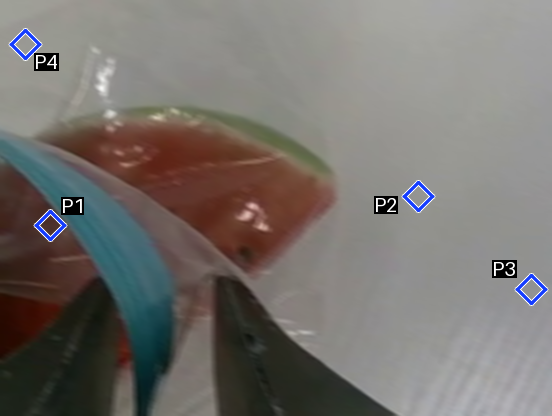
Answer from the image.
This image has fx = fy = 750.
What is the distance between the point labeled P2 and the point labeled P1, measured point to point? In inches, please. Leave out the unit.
6.7
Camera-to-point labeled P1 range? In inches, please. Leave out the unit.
7.1
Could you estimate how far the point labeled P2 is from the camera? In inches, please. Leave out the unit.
12.1
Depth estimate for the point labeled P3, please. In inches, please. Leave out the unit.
11.9
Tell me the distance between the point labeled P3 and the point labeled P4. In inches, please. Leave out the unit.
9.3
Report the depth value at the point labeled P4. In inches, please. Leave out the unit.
12.8
